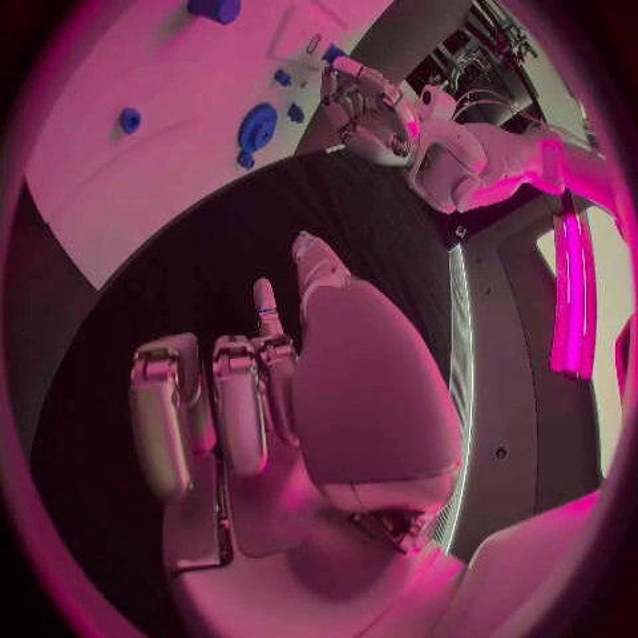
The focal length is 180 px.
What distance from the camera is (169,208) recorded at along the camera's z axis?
0.159 meters

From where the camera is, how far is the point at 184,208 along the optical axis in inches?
7.27

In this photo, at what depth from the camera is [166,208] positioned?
155mm

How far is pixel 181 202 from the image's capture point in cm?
17.3

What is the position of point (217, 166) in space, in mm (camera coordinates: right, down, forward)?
(-128, -161, 184)

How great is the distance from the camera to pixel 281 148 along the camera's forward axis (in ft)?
0.899

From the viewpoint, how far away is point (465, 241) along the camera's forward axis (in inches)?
73.20

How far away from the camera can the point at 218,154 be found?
169mm

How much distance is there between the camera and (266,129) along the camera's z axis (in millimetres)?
180

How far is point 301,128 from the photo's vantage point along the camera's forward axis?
26.4cm
